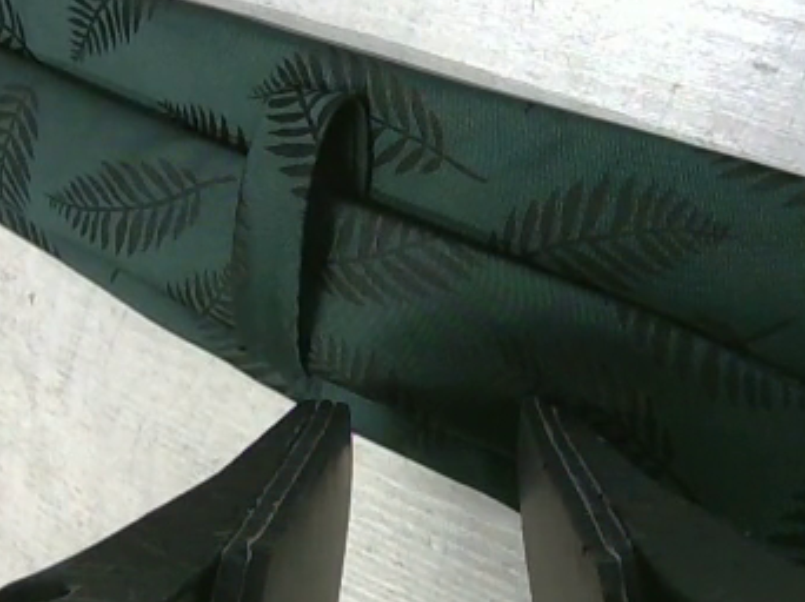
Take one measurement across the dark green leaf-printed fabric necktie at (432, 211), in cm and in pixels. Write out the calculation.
Actual size ~ 6.3 cm
Edges: (364, 434), (471, 88)
Size in pixels = sqrt((471 - 364)**2 + (434 - 88)**2) = 362 px
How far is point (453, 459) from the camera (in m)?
0.16
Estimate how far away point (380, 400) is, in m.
0.16
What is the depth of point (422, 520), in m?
0.17
